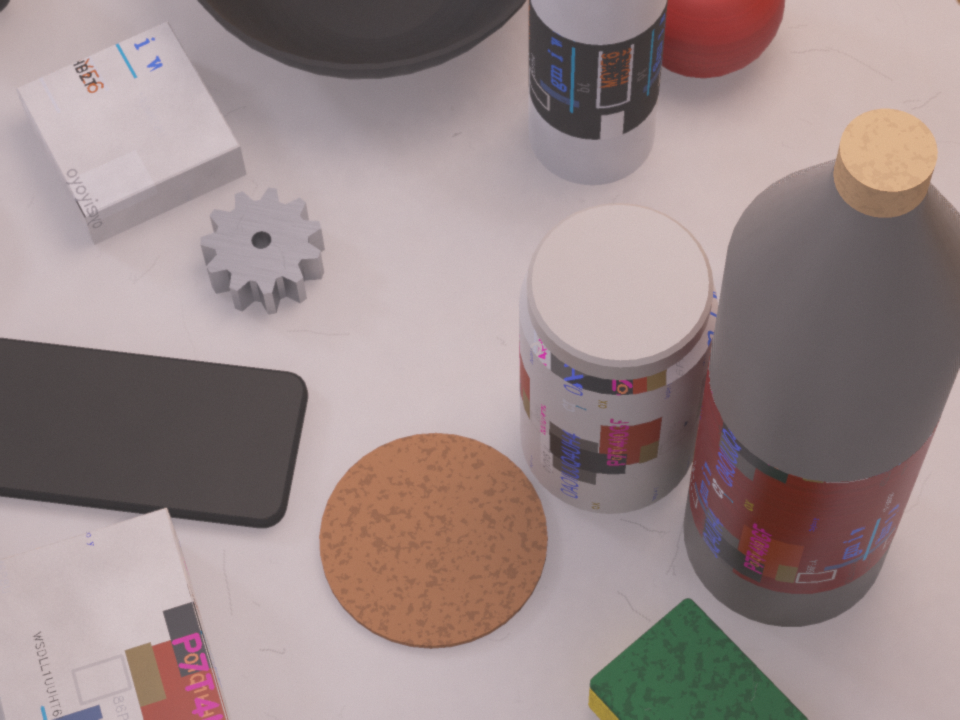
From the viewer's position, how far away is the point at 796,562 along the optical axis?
876mm

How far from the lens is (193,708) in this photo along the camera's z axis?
892mm

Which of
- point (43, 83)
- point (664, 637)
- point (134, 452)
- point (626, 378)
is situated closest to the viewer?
point (626, 378)

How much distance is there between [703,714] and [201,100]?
14.61 inches

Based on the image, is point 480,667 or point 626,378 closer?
point 626,378

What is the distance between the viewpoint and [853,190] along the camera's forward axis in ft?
2.250

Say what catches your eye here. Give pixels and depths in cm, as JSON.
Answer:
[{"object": "jar", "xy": [614, 356], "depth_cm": 84.0}, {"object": "gear", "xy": [263, 251], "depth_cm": 100.6}]

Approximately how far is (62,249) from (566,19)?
0.268 meters

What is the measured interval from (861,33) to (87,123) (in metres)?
0.373

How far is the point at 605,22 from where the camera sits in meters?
0.925

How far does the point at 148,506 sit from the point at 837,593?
29.7 centimetres

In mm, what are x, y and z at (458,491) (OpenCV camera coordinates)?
(-9, 57, 969)

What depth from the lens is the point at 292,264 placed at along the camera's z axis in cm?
100.3

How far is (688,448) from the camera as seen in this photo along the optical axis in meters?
0.941

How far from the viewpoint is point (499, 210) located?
103.7 cm

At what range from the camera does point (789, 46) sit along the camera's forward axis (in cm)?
107.5

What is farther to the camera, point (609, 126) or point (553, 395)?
point (609, 126)

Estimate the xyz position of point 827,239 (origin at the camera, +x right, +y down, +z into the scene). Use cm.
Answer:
(11.1, -3.8, 70.9)
